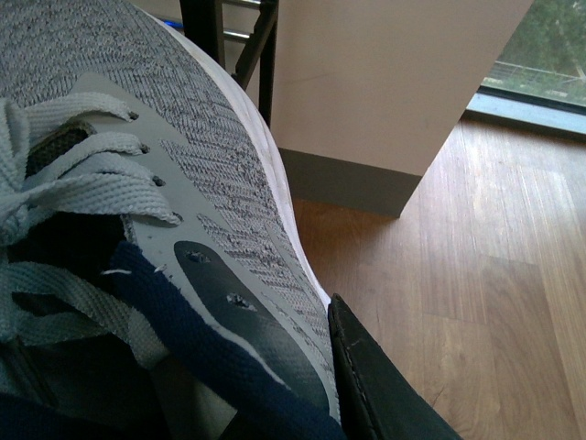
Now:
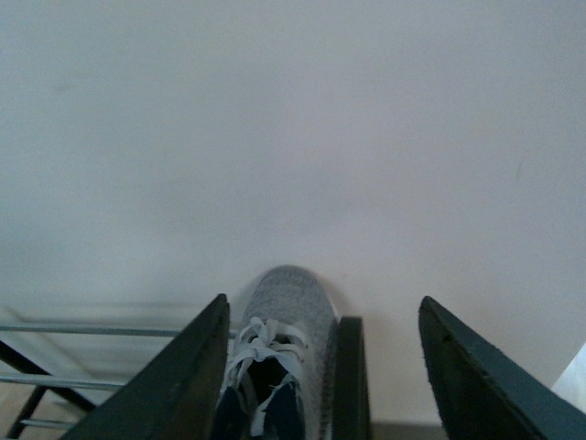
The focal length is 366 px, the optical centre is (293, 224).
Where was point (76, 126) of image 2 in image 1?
out of view
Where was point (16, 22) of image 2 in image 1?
out of view
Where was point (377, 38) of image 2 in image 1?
out of view
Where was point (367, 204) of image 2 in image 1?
out of view
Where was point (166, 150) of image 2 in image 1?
out of view
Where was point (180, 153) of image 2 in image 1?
out of view
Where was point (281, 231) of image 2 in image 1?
out of view
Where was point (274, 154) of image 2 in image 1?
out of view
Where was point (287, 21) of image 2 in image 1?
out of view
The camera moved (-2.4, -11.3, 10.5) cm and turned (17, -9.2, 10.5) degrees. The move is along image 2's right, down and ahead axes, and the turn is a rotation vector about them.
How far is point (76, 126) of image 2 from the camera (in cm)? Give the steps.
In image 1: out of view, so can't triangulate
Depth by eye ≈ 27.7 cm
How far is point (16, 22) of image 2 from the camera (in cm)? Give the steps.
In image 1: out of view, so can't triangulate
Depth by eye ≈ 23.4 cm
